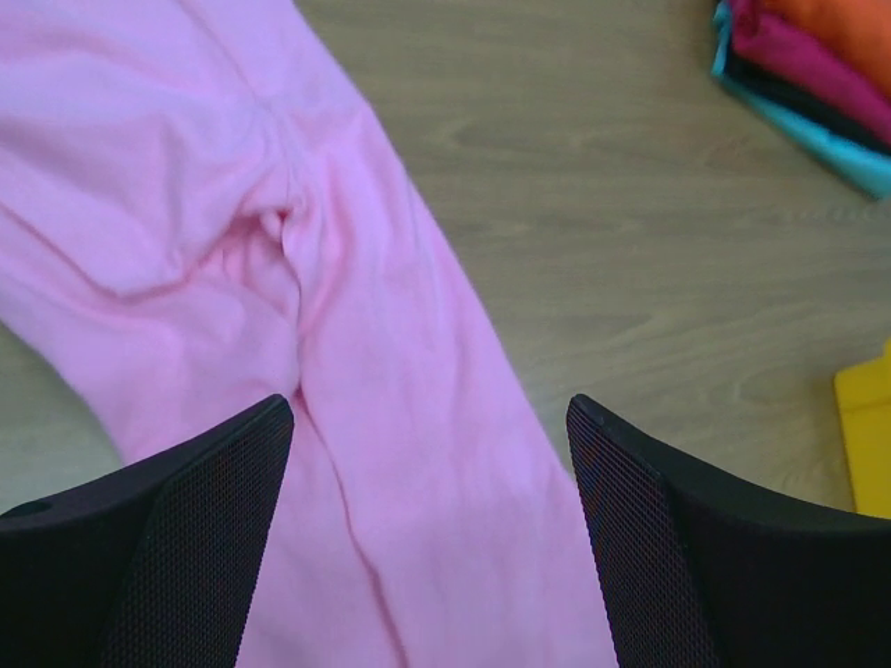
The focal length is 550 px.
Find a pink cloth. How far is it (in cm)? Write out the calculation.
Position in the image: (224, 242)
Endpoints: (115, 443), (451, 254)
Size in pixels = √((451 − 115)² + (443 − 254)²) = 386 px
True size ≈ 19.8 cm
Depth = focal length × true size / size in pixels = 550 × 19.8 / 386 = 28.2 cm
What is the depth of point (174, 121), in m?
0.291
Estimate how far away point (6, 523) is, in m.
0.066
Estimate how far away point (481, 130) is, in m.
0.378
